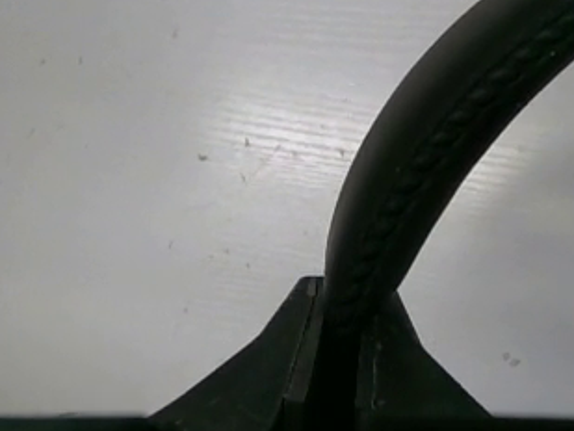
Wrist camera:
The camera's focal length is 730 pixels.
> Next, the distance between point (x=335, y=67) and point (x=476, y=379).
a: 28.9 cm
b: 10.3 cm
c: 48.4 cm
d: 17.2 cm
d
> Please report the distance between the lens and point (x=253, y=214).
a: 38.6 cm
b: 79.0 cm
a
> how far away is point (x=335, y=67) from the camera in this shot
a: 37.4 cm
b: 60.8 cm
c: 23.0 cm
a
